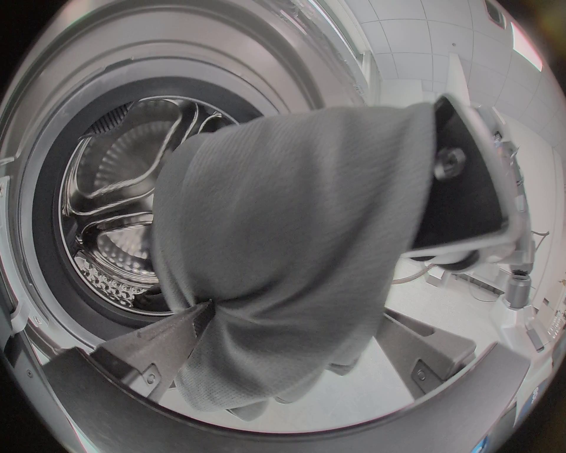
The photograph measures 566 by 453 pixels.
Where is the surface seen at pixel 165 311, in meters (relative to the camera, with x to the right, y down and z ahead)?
(-0.187, 0.137, 0.188)

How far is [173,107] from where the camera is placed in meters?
0.252

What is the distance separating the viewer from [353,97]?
0.682ft

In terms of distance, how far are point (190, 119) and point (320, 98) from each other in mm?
319

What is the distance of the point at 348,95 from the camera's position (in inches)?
7.76

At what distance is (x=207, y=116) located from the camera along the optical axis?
0.318 m

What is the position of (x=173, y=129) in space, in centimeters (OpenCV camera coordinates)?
(-25.5, -22.4, 27.2)

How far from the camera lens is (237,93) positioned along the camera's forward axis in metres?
0.098

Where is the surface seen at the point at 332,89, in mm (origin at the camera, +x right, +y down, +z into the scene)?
(71, -195, 167)

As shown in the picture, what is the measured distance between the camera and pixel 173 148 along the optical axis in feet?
0.917

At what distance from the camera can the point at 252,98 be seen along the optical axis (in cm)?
10.8

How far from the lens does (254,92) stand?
0.346ft

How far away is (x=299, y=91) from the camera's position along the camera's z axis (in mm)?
140
